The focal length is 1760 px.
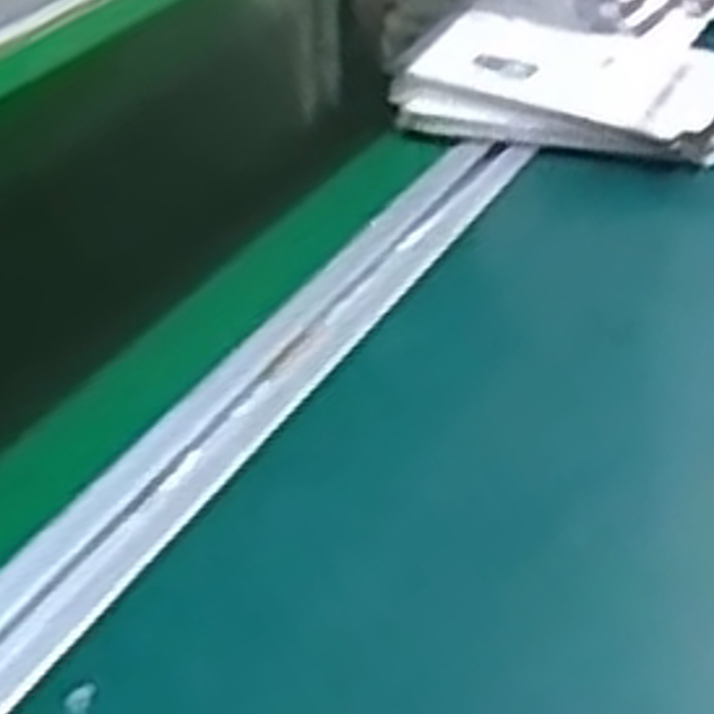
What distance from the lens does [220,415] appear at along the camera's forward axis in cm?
69.8

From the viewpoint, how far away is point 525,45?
988mm

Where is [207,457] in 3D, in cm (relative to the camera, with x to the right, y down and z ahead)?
(-5.6, 3.8, 67.2)

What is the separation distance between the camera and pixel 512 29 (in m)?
1.00

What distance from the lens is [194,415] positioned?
0.70 metres

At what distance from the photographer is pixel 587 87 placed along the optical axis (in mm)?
944

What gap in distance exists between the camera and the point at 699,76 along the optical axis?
37.91 inches

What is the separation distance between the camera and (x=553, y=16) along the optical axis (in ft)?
3.31

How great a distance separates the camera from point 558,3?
3.278 feet

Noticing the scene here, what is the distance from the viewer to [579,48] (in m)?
0.99
